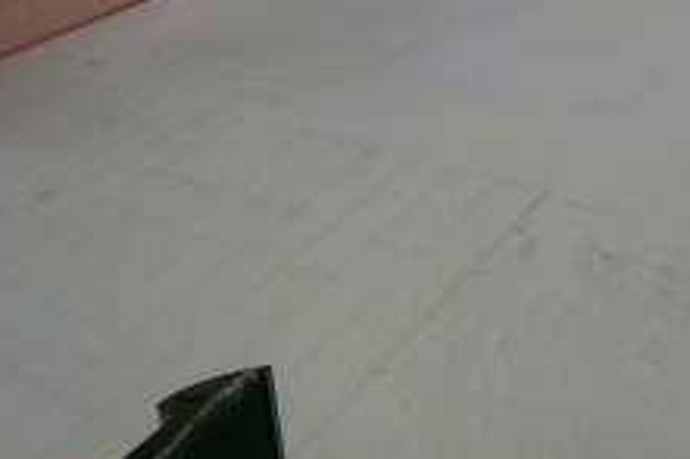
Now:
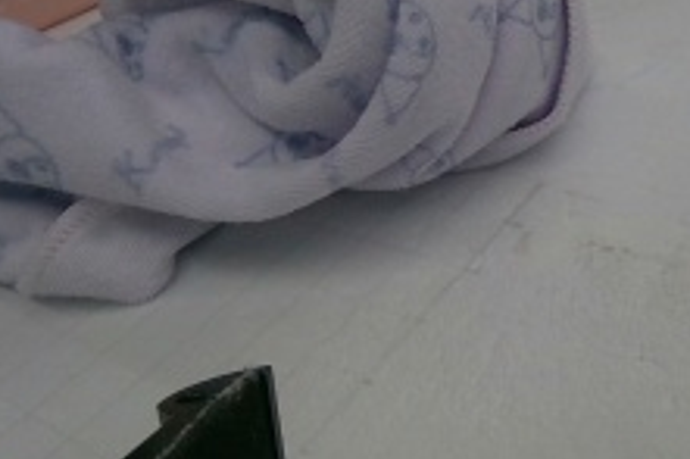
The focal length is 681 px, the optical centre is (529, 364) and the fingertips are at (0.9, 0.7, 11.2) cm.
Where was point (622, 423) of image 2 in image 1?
[619, 415]
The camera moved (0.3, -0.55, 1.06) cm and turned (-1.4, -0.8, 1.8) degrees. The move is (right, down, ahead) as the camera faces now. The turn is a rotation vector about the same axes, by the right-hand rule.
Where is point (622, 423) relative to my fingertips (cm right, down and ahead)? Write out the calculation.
Same point in image 1: (619, 415)
Lens distortion: small
Without the rotation = (619, 415) rotated by (1.4, 0.8, -1.8) degrees = (630, 395)
Parallax in y = 395 - 423 = -28 px
Pixels from centre = 395 - 364 = 31 px
Depth = (focal length × move down - pixels from centre × move ahead) / parallax = (681 × (-0.55) - 31 × 1.06) / (-28) = (-374.55 - 32.86) / (-28) = -407.41 / (-28) = 14.6 cm
Right of the camera = (x - centre x) × depth / focal length = (622 - 529) × 14.6 / 681 = 2.0 cm
Down from the camera = (y - centre y) × depth / focal length = (423 - 364) × 14.6 / 681 = 1.3 cm
Offset = (right, down, depth) - fingertips = (2.0, 1.3, 14.6) - (0.9, 0.7, 11.2) = (1.1, 0.6, 3.4) cm
Is that point where the fingertips would close? no
